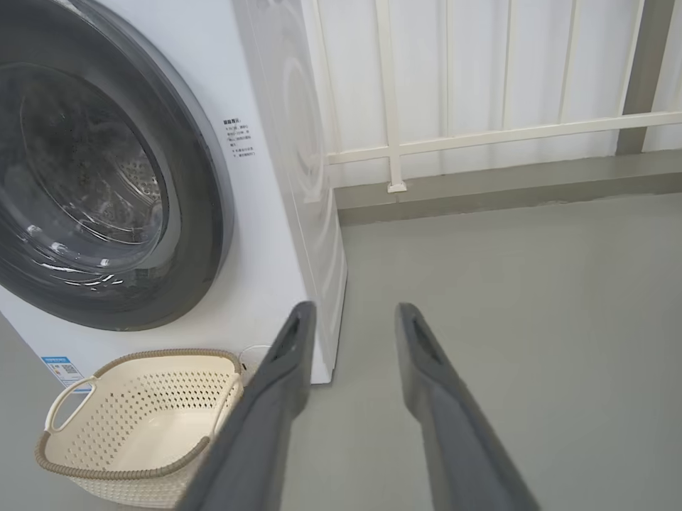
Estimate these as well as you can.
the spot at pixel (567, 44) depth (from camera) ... 102 cm
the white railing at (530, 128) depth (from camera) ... 112 cm
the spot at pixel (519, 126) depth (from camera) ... 115 cm
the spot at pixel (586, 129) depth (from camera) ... 109 cm
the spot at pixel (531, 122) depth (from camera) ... 114 cm
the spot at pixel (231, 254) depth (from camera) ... 50 cm
